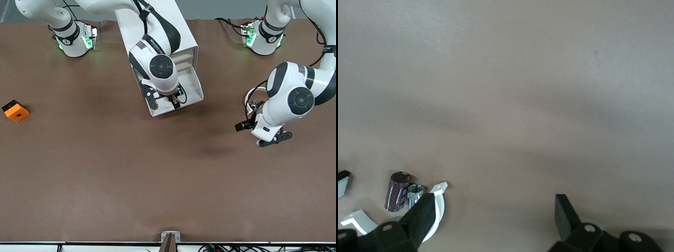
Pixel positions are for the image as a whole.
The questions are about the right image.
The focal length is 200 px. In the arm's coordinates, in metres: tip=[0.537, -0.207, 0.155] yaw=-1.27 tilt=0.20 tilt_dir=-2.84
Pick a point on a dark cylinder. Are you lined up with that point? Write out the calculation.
Dark cylinder: at (397, 191)
Spot straight below the gripper: (500, 138)
Error right in the image ≈ -0.167 m
Error up in the image ≈ -0.080 m
Image right, in the arm's axes = (cos(yaw), sin(yaw)) = (cos(-1.27), sin(-1.27)) = (0.296, -0.955)
Image up, in the arm's axes = (-sin(yaw), cos(yaw)) = (0.955, 0.296)
Move = error right × image right + error up × image up = -0.167 × (0.296, -0.955) + (-0.080) × (0.955, 0.296) = (-0.126, 0.136) m
Target = tip + move = (0.537, -0.207) + (-0.126, 0.136) = (0.411, -0.071) m
Length of the move = √((-0.126)² + 0.136²) = 0.185 m
Lined up (within 0.02 m)? 0.185 ≥ 0.02, so no
